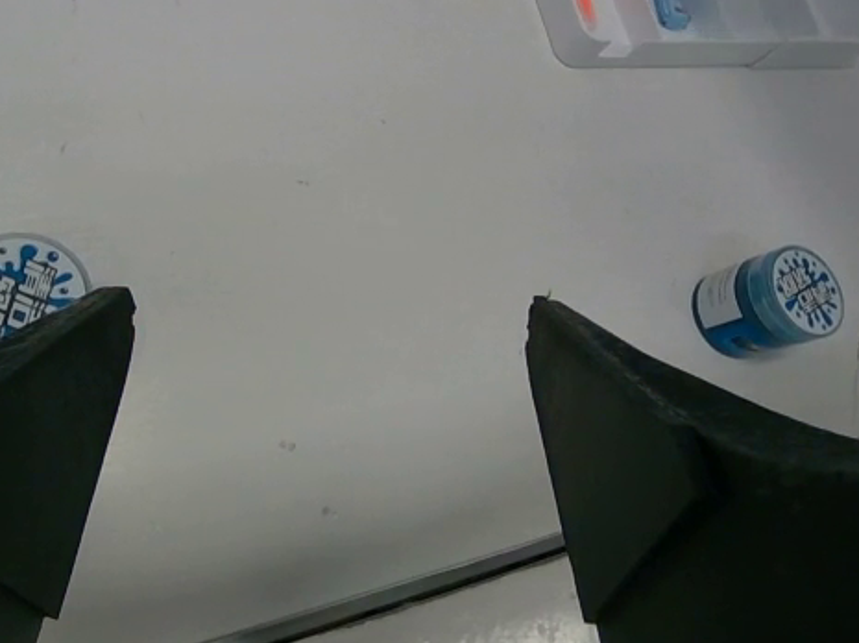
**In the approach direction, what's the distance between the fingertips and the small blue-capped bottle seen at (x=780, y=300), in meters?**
0.178 meters

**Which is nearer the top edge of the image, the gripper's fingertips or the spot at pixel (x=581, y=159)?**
the spot at pixel (x=581, y=159)

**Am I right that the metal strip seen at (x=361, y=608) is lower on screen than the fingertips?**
yes

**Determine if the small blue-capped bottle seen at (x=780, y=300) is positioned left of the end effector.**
no

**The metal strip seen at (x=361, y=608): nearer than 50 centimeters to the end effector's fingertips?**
yes

